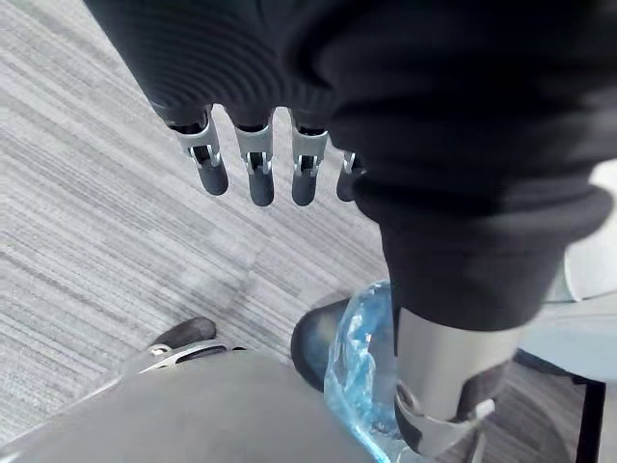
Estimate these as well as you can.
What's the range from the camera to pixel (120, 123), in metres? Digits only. 0.556
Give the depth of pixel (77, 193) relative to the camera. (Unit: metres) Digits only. 0.509
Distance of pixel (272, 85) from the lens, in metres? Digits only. 0.065
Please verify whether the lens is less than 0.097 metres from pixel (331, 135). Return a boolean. True
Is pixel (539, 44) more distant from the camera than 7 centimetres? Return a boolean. False
